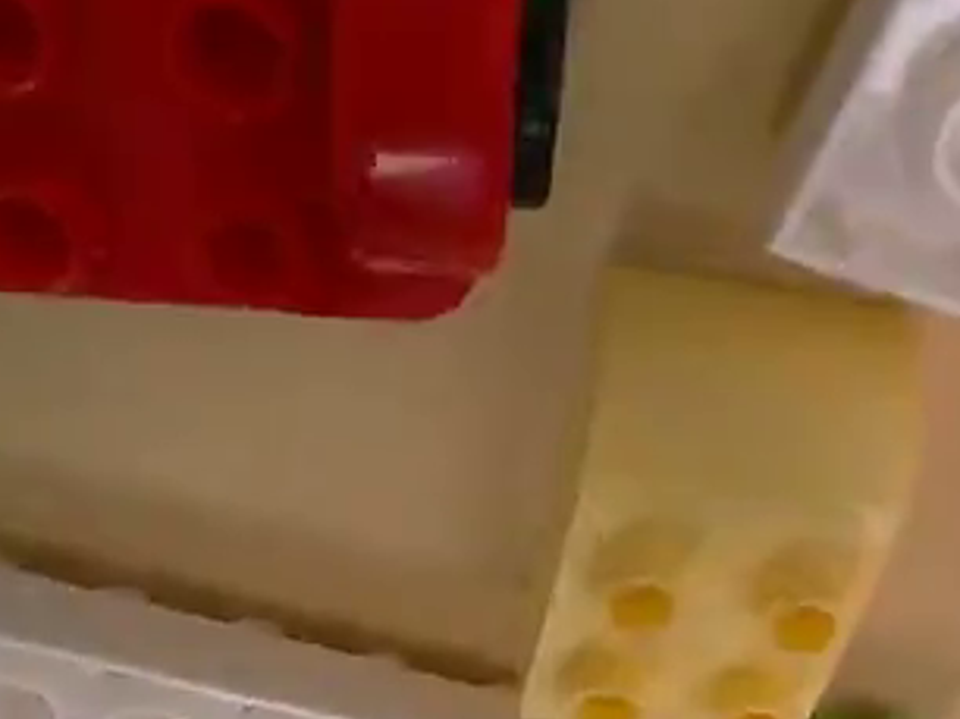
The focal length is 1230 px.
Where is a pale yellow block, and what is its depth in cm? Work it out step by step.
Position in the image: (748, 444)
Edge pixels: (580, 490), (890, 554)
Apparent size = sqrt((890 - 580)^2 + (554 - 490)^2) = 317 px
Real size ≈ 3.1 cm
Distance = focal length * real size / apparent size = 1230 * 3.1 / 317 = 12.0 cm
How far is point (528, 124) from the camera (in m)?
0.090
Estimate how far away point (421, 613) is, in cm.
15.3
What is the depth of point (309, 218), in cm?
9.1
